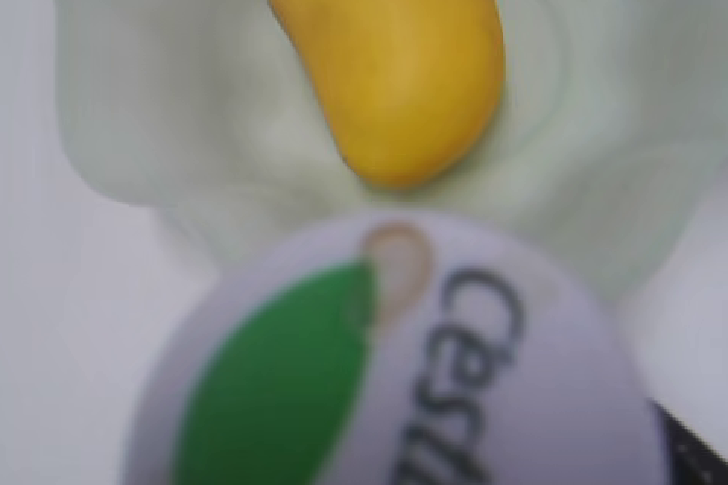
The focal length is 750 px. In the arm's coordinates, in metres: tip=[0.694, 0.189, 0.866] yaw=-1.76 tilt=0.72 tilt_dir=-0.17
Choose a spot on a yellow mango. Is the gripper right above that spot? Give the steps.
Yellow mango: pixel (382, 0)
Where the gripper would land: (435, 477)
Offset right in the image ≈ -0.014 m
Offset up in the image ≈ 0.111 m
Image right, in the arm's axes = (cos(yaw), sin(yaw)) = (cos(-1.76), sin(-1.76)) = (-0.188, -0.982)
Image up, in the arm's axes = (-sin(yaw), cos(yaw)) = (0.982, -0.188)
Move = offset right · image right + offset up · image up = -0.014 · (-0.188, -0.982) + 0.111 · (0.982, -0.188) = (0.112, -0.007) m
Target = tip + move = (0.694, 0.189) + (0.112, -0.007) = (0.806, 0.182) m
Distance to move = √(0.112² + (-0.007)²) = 0.112 m
Lined up (within 0.02 m)? 0.112 ≥ 0.02, so no
